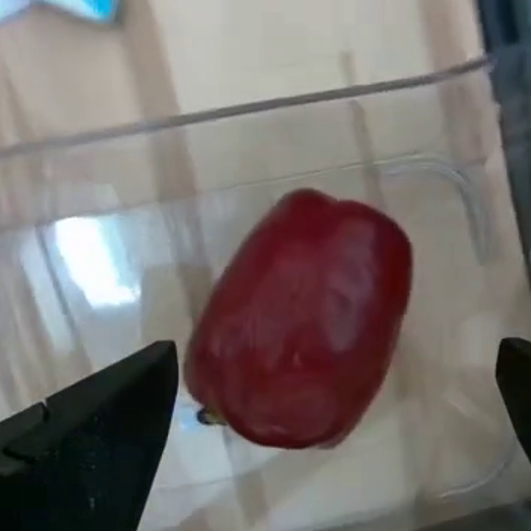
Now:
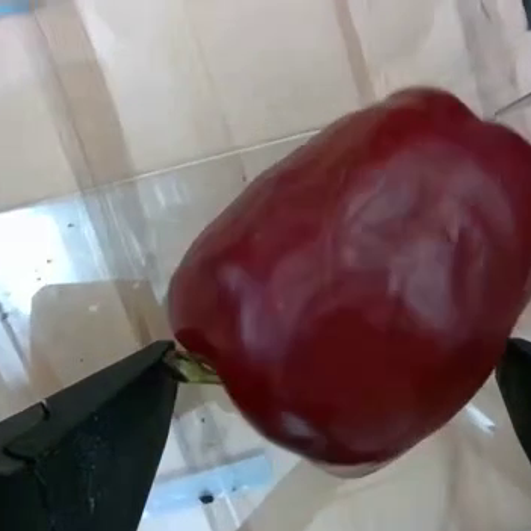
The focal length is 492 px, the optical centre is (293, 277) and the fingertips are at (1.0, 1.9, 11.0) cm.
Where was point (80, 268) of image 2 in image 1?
[156, 254]
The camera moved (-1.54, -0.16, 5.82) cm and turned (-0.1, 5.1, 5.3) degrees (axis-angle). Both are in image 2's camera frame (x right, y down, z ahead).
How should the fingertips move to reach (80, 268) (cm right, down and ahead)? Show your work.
Same point in image 1: (156, 254)
Lens distortion: small
With the camera's turn undone = (156, 254) rotated by (0.1, -5.1, -5.3) degrees = (106, 268)
Shift in x = 106 - 80 = 26 px
Pixels from centre = 106 - 293 = -187 px
Depth = (focal length · move right - pixels from centre · move ahead) / shift = (492 · (-1.54) - (-187) · 5.82) / 26 = (-757.68 - (-1088.34)) / 26 = 330.66 / 26 = 12.7 cm
Right of the camera = (x - centre x) · depth / focal length = (80 - 293) · 12.7 / 492 = -5.5 cm
Down from the camera = (y - centre y) · depth / focal length = (268 - 277) · 12.7 / 492 = -0.2 cm
Offset = (right, down, depth) - fingertips = (-5.5, -0.2, 12.7) - (1.0, 1.9, 11.0) = (-6.5, -2.1, 1.7) cm
Between the fingers? no
